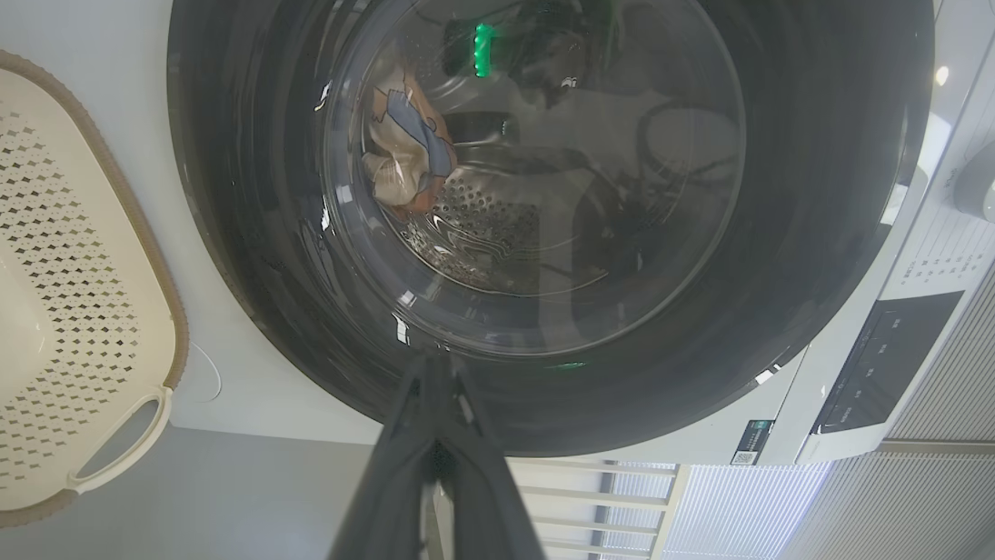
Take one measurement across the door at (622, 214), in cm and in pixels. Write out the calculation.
Real size ≈ 43.2 cm
Edge pixels: (194, 214), (880, 214)
Size in pixels = 880 − 194 = 686 px
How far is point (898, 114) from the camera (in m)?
0.216
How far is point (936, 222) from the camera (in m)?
0.280
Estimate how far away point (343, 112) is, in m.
0.326
